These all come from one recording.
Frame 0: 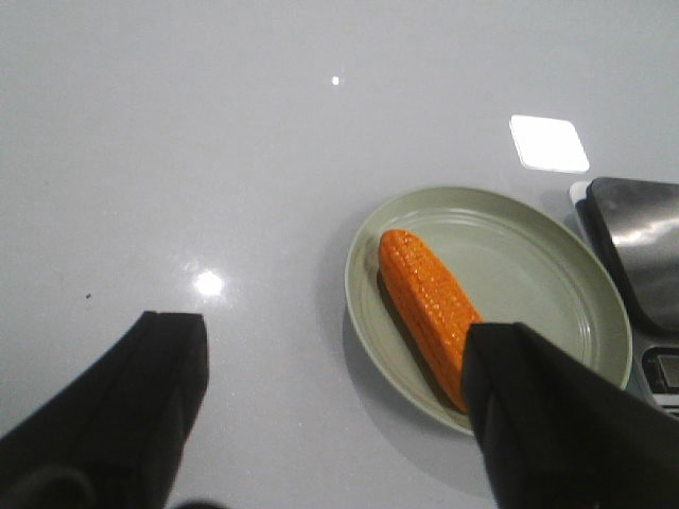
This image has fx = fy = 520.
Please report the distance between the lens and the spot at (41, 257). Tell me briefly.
34.9 centimeters, roughly.
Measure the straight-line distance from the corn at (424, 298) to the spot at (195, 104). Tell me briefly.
Just about 27.3 centimeters.
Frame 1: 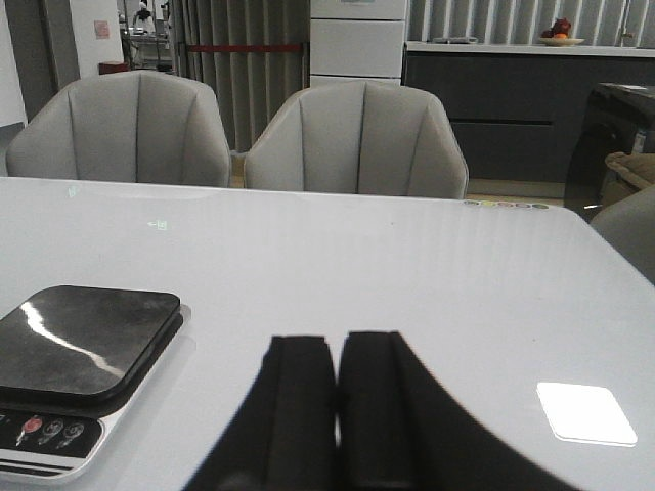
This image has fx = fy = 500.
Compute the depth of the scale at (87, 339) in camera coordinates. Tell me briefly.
The camera is 40.0 centimeters from the scale at (87, 339).
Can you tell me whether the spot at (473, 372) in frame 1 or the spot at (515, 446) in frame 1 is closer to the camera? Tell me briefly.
That would be the spot at (515, 446) in frame 1.
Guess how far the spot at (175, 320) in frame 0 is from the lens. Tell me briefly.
It's roughly 10.4 centimeters from the lens.
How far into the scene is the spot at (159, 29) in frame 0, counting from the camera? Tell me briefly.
It's about 51.9 centimeters away.
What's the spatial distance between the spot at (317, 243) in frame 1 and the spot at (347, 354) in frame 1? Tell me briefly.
approx 56.9 centimeters
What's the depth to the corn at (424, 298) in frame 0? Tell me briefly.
Depth: 32.8 centimeters.
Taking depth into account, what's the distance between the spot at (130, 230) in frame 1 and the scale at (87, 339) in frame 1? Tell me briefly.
Approximately 33.9 centimeters.
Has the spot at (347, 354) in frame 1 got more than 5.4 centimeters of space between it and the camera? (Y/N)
Y.
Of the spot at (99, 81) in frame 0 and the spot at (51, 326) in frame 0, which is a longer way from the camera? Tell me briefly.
I'd go with the spot at (99, 81) in frame 0.
